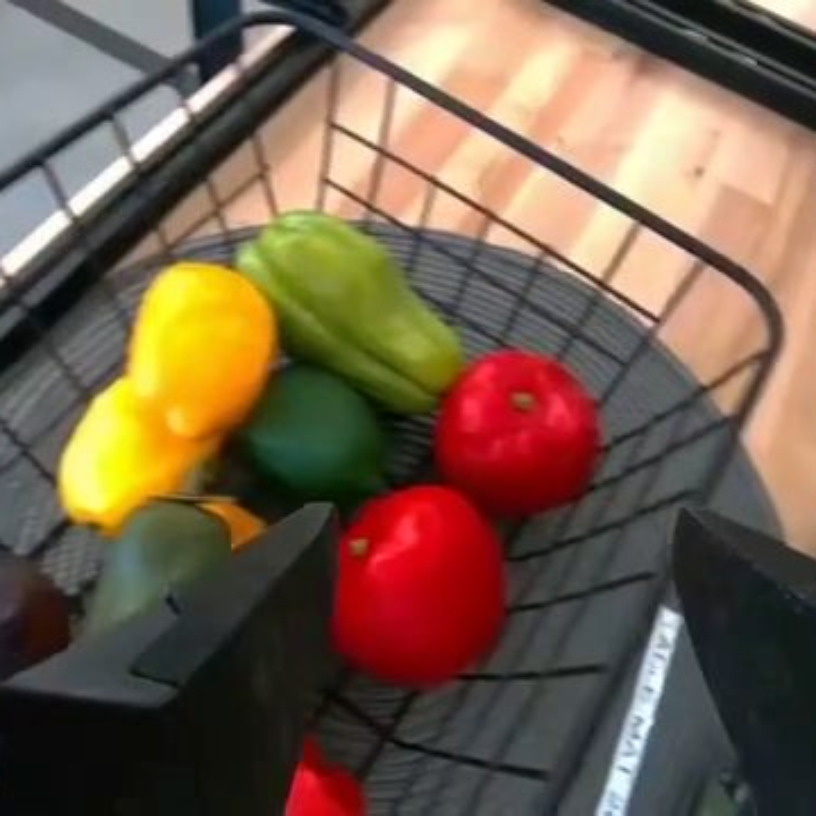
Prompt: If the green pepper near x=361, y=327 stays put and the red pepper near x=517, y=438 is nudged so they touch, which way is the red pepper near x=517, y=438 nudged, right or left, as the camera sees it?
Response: left

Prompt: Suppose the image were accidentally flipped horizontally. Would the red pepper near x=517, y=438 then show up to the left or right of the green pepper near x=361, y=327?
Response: left

